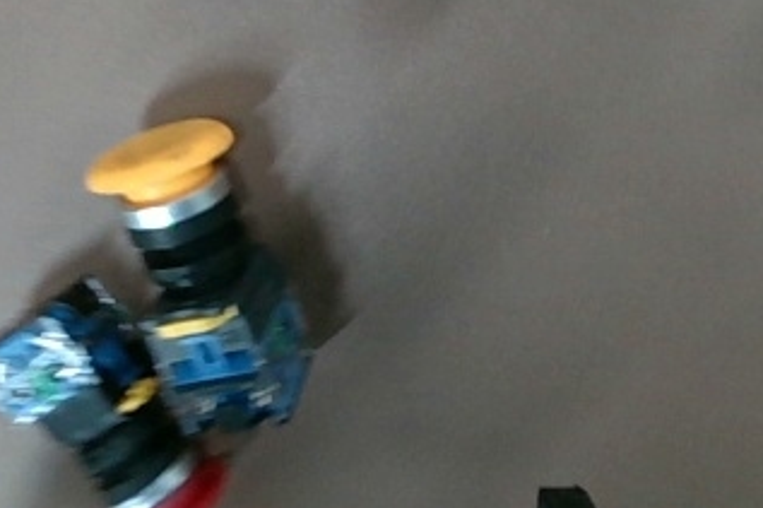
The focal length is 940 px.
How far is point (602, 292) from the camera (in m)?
0.252
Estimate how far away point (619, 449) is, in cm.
27.0
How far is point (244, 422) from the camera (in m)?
0.252
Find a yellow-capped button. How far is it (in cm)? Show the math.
Location: (162, 164)
Opposite edges: (88, 189), (234, 140)
Size in the image = √((234 − 88)² + (189 − 140)²) = 154 px
True size ≈ 3.9 cm
Distance from the camera = focal length × true size ÷ size in the image = 940 × 3.9 ÷ 154 = 23.8 cm
